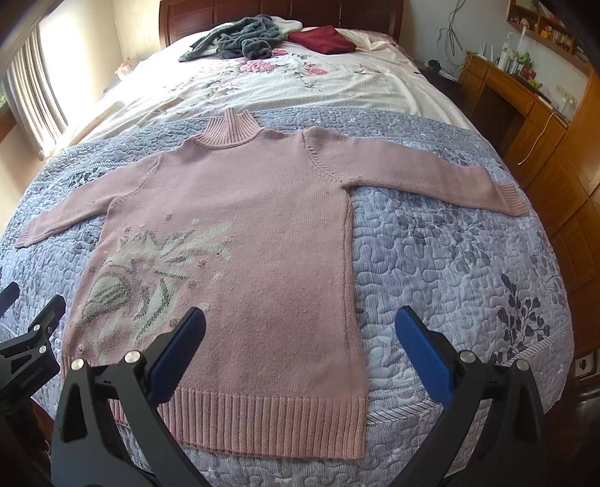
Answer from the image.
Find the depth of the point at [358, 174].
0.366 m
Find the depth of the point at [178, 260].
0.293 m
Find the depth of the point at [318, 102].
0.551 m
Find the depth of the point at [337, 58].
0.775 m
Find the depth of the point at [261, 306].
0.259 m
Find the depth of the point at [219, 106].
0.545 m
